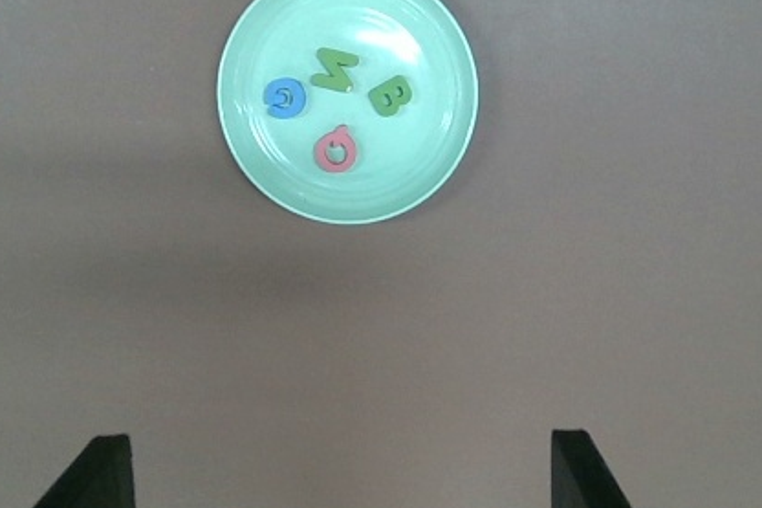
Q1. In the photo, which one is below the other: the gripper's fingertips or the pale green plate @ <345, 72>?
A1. the gripper's fingertips

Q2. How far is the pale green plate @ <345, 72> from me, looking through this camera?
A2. about 55.8 centimetres

